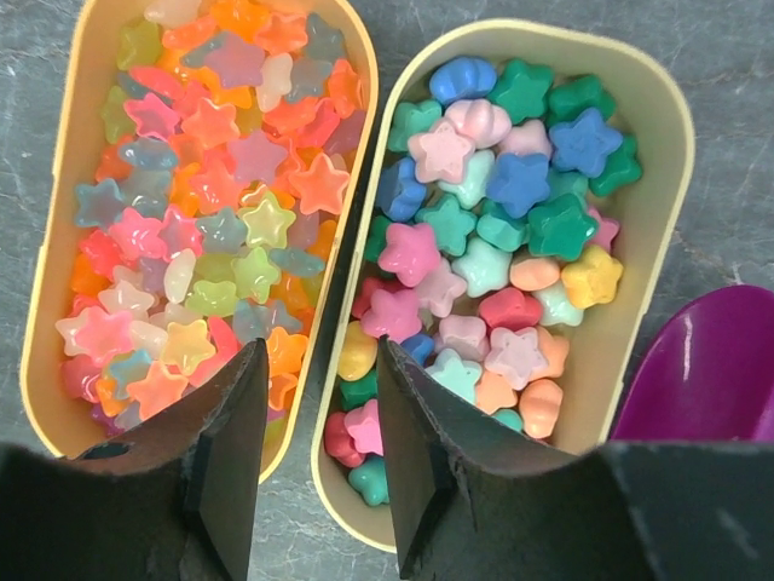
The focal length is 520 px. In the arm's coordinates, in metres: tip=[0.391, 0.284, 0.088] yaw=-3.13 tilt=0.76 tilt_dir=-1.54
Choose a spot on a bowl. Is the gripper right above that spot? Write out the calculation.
Bowl: at (577, 53)
Where the gripper would land: (326, 323)
Error right in the image ≈ 0.084 m
Error up in the image ≈ 0.092 m
Image right, in the arm's axes = (cos(yaw), sin(yaw)) = (cos(-3.13), sin(-3.13)) = (-1.000, -0.012)
Image up, in the arm's axes = (-sin(yaw), cos(yaw)) = (0.012, -1.000)
Move = error right · image right + error up · image up = 0.084 · (-1.000, -0.012) + 0.092 · (0.012, -1.000) = (-0.083, -0.093) m
Target = tip + move = (0.391, 0.284) + (-0.083, -0.093) = (0.308, 0.191) m
Length of the move = √((-0.083)² + (-0.093)²) = 0.125 m
Lined up (within 0.02 m)? 0.125 ≥ 0.02, so no
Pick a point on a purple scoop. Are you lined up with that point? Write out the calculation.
Purple scoop: at (712, 375)
Where the gripper would land: (326, 323)
Error right in the image ≈ 0.136 m
Error up in the image ≈ -0.018 m
Image right, in the arm's axes = (cos(yaw), sin(yaw)) = (cos(-3.13), sin(-3.13)) = (-1.000, -0.012)
Image up, in the arm's axes = (-sin(yaw), cos(yaw)) = (0.012, -1.000)
Move = error right · image right + error up · image up = 0.136 · (-1.000, -0.012) + (-0.018) · (0.012, -1.000) = (-0.136, 0.016) m
Target = tip + move = (0.391, 0.284) + (-0.136, 0.016) = (0.255, 0.300) m
Length of the move = √((-0.136)² + 0.016²) = 0.137 m
Lined up (within 0.02 m)? 0.137 ≥ 0.02, so no
